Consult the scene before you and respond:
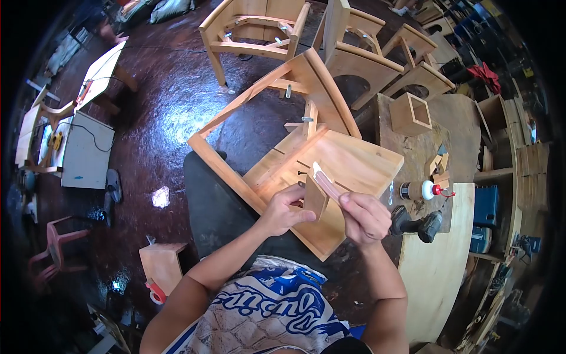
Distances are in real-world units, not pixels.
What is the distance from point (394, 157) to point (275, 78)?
483 millimetres

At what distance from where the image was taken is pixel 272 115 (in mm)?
1135

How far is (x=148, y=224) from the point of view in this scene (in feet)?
3.286

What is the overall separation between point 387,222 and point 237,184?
1.204 ft

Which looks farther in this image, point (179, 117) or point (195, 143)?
point (179, 117)

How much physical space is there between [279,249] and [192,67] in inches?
60.03

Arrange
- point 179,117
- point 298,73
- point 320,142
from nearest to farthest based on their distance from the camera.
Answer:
point 298,73
point 320,142
point 179,117

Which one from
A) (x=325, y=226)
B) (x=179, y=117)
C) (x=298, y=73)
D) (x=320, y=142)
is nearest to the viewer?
(x=325, y=226)

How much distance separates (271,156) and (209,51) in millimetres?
697

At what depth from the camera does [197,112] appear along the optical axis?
3.544 ft

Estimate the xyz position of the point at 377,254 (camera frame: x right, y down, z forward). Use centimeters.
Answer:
(18.0, 13.5, 30.3)

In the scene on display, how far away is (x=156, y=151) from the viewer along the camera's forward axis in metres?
1.042

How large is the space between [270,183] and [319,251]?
32.3 centimetres

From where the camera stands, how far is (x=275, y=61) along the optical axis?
1.153 metres

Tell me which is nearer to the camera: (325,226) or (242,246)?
(242,246)

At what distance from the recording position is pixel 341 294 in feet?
3.669

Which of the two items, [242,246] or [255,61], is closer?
[242,246]

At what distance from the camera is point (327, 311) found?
292 millimetres

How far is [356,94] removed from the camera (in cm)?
131.0

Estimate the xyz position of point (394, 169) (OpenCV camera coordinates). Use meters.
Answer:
(0.323, -0.047, 0.463)

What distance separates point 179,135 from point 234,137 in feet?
1.343

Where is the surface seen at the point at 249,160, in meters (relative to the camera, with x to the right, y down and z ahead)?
(-0.220, -0.157, 1.092)

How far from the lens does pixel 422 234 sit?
1.379ft
